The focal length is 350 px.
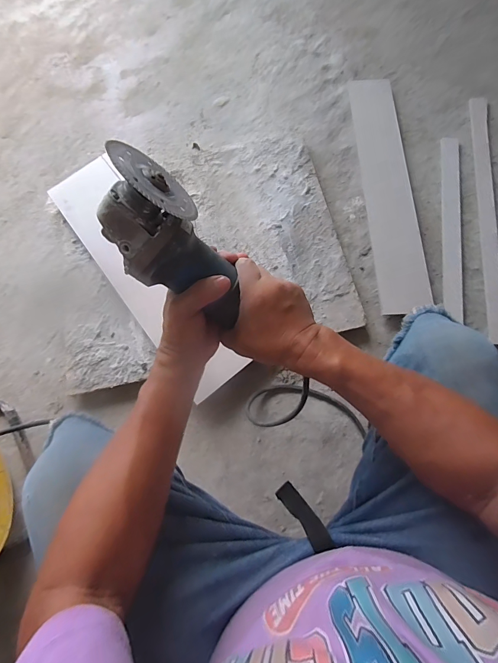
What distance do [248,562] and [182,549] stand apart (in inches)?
2.96

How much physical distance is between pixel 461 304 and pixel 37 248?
0.952 m

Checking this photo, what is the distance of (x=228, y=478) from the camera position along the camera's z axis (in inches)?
27.61

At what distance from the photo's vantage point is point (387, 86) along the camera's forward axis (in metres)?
0.812

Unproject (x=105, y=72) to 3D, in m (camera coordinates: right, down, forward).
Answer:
(-0.401, -0.729, 0.909)

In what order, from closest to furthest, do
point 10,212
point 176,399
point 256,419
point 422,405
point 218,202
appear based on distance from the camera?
point 422,405 → point 176,399 → point 256,419 → point 218,202 → point 10,212

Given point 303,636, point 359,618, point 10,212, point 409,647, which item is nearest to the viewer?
point 409,647

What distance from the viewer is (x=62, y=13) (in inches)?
38.54

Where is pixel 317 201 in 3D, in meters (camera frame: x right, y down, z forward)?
(0.155, -0.295, 0.756)

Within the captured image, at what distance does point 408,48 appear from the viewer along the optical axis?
881mm

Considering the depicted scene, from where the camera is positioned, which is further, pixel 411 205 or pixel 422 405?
pixel 411 205

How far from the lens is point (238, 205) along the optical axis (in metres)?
0.764

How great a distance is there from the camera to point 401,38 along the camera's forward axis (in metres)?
0.887

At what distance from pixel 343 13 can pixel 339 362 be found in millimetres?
1113

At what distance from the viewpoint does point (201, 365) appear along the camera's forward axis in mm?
406

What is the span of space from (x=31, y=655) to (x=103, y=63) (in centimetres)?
120.2

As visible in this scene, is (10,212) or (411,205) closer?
(411,205)

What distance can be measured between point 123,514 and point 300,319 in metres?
0.241

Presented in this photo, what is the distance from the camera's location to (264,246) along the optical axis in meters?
0.742

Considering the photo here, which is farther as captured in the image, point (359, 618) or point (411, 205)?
point (411, 205)

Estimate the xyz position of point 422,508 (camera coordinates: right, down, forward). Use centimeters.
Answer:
(18.2, 18.1, 39.1)

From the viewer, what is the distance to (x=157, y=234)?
32.3 cm

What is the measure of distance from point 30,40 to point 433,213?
4.019ft
